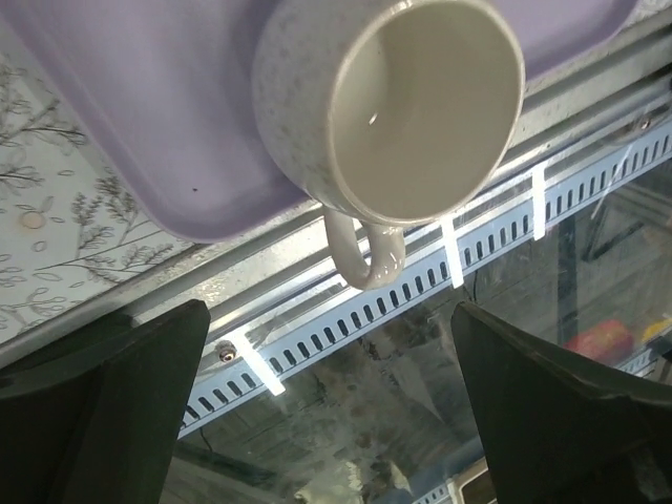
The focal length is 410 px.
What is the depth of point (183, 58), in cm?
17.4
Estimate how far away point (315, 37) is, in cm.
12.2
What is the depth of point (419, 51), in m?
0.171
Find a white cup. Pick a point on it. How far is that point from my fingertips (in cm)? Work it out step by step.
Where the fingertips would meet: pixel (328, 308), depth ~ 14.9 cm
White cup: pixel (389, 100), depth ~ 20.0 cm
Forward = object depth - fingertip depth = 20.0 - 14.9 = 5.1 cm
Right of the fingertips ~ 2.9 cm
Down from the fingertips ~ -9.6 cm
Total distance = sqrt(forward**2 + right**2 + down**2) = sqrt(5.1**2 + 2.9**2 + (-9.6)**2) = 11.3 cm
